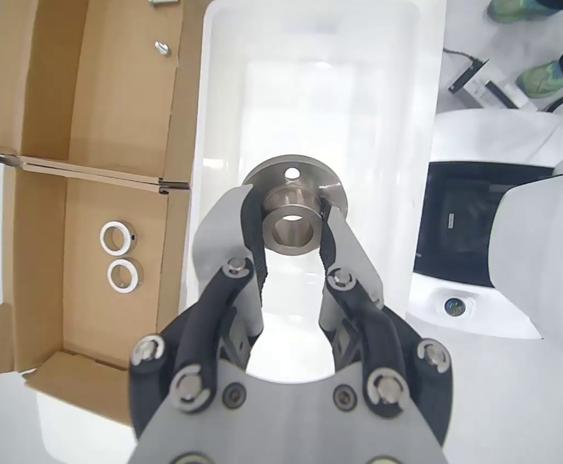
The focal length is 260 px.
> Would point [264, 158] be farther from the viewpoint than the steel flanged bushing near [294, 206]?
Yes.
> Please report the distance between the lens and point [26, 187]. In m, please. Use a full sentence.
The range from the camera to point [26, 187] is 0.344 m.
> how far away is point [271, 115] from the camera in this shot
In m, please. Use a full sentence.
From the viewpoint of this photo, point [271, 115] is 0.325 m away.
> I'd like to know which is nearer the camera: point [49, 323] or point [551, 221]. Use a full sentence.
Comparing how far point [49, 323] and point [551, 221] are from the camera, the nearer is point [551, 221].
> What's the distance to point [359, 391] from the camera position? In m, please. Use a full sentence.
Relative to the camera, point [359, 391] sits at a depth of 0.063 m.
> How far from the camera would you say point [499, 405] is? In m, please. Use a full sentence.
Point [499, 405] has a depth from the camera of 1.012 m.
